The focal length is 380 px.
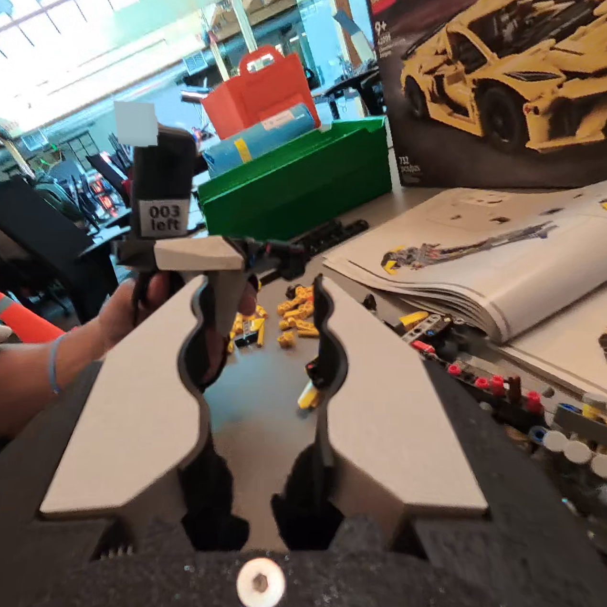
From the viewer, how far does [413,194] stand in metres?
0.559

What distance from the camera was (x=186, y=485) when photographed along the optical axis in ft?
0.220

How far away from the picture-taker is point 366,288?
1.262 ft

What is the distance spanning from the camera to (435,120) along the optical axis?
1.623 feet

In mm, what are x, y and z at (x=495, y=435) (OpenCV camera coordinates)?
(36, 26, 77)

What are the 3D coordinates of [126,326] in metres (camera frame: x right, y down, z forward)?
(-0.134, 0.018, 0.273)

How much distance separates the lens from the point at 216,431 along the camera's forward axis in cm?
28.1

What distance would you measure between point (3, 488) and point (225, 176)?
2.328ft

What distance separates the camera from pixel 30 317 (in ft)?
7.420

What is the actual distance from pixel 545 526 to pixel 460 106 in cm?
49.0

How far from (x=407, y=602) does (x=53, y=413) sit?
0.233ft

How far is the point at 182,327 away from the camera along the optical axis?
10.1 centimetres

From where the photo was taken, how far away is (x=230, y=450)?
259 mm

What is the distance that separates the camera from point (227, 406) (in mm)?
302

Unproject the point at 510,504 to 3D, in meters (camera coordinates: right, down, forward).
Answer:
(0.033, 0.033, 0.065)

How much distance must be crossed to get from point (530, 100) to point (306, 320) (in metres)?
0.299
